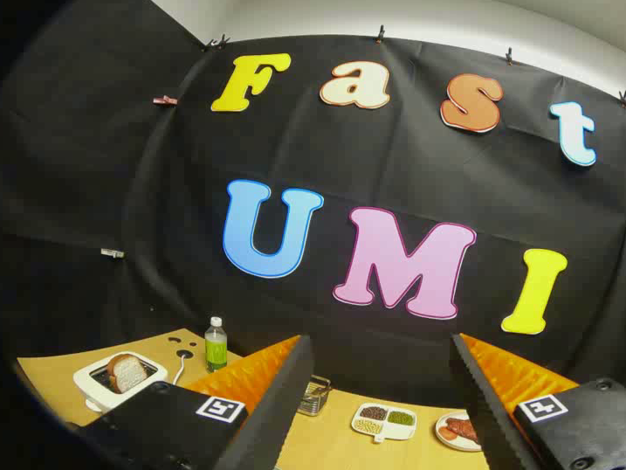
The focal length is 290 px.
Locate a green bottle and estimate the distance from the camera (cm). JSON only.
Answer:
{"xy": [217, 344], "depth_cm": 67.1}

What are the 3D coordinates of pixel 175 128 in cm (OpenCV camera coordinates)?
(-61.6, -48.9, 104.3)

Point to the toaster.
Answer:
(119, 381)

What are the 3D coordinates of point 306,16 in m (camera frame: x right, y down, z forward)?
(-0.121, -1.098, 0.915)

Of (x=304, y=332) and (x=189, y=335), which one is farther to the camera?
(x=189, y=335)

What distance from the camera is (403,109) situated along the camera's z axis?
0.740 m

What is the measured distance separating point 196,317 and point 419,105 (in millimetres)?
1090

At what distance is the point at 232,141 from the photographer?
3.036ft

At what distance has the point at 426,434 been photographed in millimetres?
479

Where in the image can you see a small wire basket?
[315,396]

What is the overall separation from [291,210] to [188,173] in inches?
18.75

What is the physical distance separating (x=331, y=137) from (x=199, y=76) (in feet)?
2.696

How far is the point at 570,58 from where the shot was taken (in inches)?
21.13

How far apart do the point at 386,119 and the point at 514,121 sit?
396 millimetres

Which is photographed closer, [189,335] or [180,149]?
[189,335]

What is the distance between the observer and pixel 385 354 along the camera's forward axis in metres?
0.708

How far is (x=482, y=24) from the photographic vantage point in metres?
0.664

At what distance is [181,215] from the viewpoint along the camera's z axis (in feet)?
3.203

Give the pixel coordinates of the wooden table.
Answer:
(345, 467)

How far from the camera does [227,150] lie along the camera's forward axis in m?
0.928
